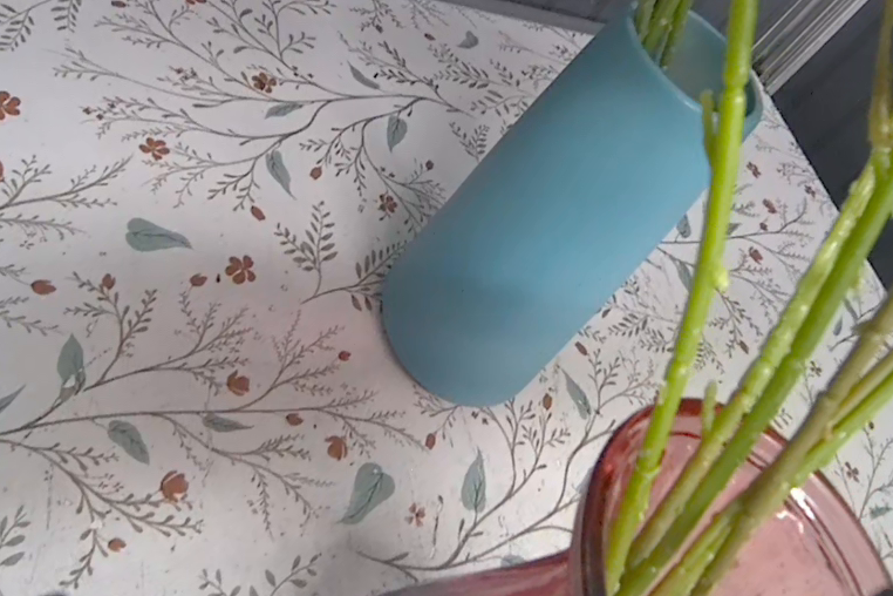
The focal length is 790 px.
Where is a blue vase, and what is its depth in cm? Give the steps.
Position in the image: (547, 224)
Edges: (497, 141), (635, 270)
Apparent size = sqrt((635 - 497)^2 + (270 - 141)^2) = 189 px
Physical size ≈ 8.2 cm
Depth = focal length * physical size / apparent size = 790 * 8.2 / 189 = 34.3 cm
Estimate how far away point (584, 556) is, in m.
0.17
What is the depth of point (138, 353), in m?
0.36
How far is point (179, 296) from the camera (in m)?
0.39
